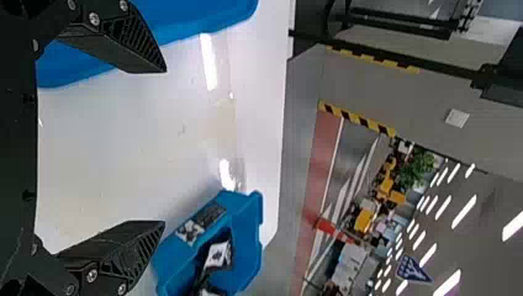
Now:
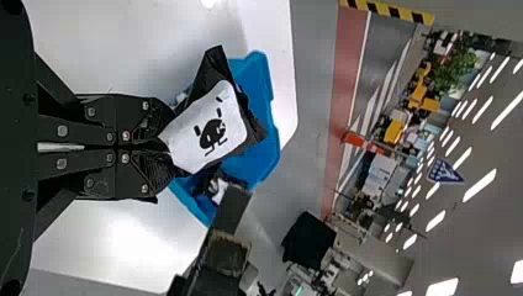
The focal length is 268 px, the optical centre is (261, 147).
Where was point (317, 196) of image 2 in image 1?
[285, 285]
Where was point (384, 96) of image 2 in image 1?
[354, 186]
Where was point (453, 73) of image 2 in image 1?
[415, 170]
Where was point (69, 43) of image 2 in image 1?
[119, 196]
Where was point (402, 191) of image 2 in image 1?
[372, 283]
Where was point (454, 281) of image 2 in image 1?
out of view
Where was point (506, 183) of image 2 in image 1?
[472, 285]
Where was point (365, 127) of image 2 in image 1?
[336, 214]
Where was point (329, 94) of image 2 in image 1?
[305, 182]
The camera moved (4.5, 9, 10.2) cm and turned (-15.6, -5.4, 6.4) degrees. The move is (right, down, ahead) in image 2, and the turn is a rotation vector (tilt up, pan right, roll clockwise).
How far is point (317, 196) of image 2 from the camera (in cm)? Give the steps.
Match in image 1: (285, 285)
Lens distortion: small
Corrected for the turn = (285, 285) rotated by (15.6, 5.4, -6.4) degrees = (318, 199)
Parallax in y = 199 − 196 = 3 px, too small to triangulate
Depth ≈ 561.2 cm
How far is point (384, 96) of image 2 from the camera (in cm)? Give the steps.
Match in image 1: (354, 186)
Lens distortion: small
Corrected for the turn = (354, 186) rotated by (15.6, 5.4, -6.4) degrees = (384, 100)
Parallax in y = 100 − 96 = 4 px, too small to triangulate
Depth ≈ 672.3 cm
